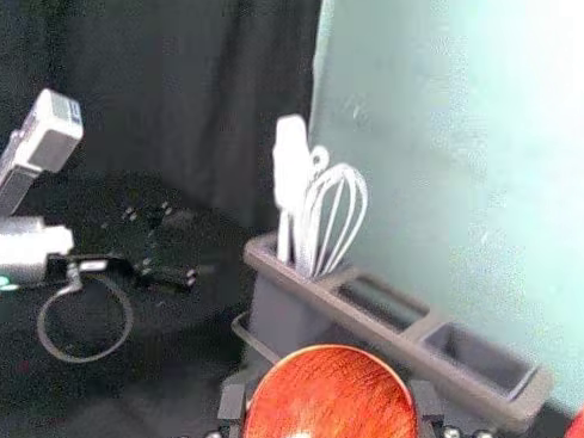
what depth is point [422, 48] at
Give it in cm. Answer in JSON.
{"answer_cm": 81.5}
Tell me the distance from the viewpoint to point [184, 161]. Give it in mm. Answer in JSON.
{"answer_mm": 935}
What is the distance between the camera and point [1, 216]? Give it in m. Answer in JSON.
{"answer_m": 0.359}
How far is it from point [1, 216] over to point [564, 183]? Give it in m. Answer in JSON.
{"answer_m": 0.735}
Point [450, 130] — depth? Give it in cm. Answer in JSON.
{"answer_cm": 81.3}
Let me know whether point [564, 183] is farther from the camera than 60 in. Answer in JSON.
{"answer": false}
